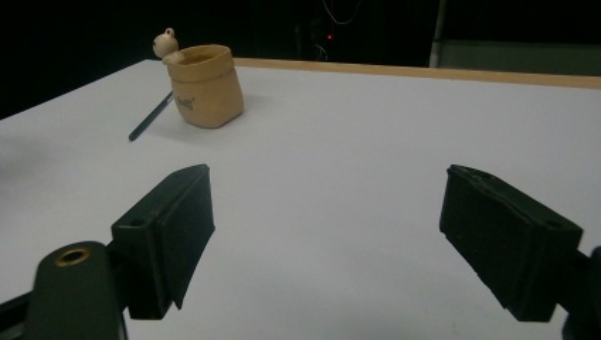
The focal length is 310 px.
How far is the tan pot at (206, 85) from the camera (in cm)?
35.8
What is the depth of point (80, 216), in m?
0.261
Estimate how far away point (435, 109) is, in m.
0.329
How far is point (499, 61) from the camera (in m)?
1.404
